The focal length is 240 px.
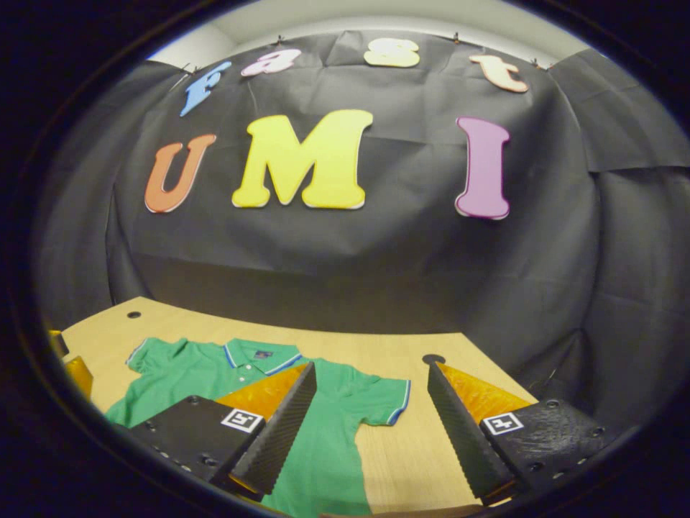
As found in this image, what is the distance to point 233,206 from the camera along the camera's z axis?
0.531 meters

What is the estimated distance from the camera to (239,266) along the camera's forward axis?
21.11 inches

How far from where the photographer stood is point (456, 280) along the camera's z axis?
50.0 cm

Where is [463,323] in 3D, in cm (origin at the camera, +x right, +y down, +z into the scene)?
(31.4, 19.7, 53.3)

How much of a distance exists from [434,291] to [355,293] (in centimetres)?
19.0

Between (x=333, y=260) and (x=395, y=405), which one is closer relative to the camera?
(x=395, y=405)

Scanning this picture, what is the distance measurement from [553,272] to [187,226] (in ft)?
3.377

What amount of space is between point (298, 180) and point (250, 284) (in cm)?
30.9

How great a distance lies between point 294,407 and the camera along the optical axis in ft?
0.306

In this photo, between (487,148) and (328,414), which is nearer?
(328,414)

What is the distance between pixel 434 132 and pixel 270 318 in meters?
0.689

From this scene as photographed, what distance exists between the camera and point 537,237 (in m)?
0.441

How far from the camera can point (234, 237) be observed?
0.533 metres

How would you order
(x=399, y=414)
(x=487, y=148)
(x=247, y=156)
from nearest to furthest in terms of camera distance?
(x=399, y=414) < (x=487, y=148) < (x=247, y=156)

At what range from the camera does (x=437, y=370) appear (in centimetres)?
11.7

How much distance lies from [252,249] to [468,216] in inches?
20.32

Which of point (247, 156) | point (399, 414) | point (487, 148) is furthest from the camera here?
point (247, 156)

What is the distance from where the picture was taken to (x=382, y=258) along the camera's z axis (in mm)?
506

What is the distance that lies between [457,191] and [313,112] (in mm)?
453

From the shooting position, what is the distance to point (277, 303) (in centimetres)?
55.8

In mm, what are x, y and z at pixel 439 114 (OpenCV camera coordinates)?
(233, -444, 460)

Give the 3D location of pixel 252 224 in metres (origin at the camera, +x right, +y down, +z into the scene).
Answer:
(-0.228, -0.097, 0.527)

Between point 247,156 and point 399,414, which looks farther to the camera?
point 247,156
